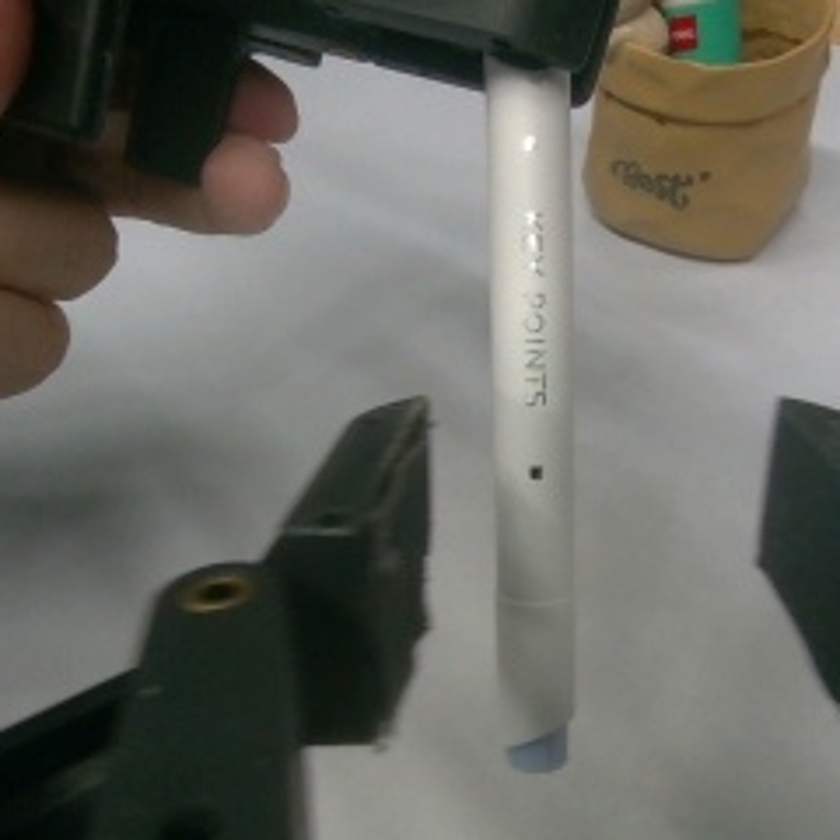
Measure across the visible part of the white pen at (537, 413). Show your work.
Real span ~ 1.2 cm
Opposite edges: (496, 415), (573, 413)
Apparent span = sqrt((573 - 496)**2 + (415 - 413)**2) = 77 px
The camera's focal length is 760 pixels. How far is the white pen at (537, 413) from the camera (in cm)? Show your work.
Depth = focal length * real span / apparent span = 760 * 1.2 / 77 = 11.8 cm
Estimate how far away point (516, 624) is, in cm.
11.7
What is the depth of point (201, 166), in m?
0.14
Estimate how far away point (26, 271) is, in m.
0.14
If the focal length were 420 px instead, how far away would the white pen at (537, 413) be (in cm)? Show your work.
Depth = focal length * real span / apparent span = 420 * 1.2 / 77 = 6.5 cm
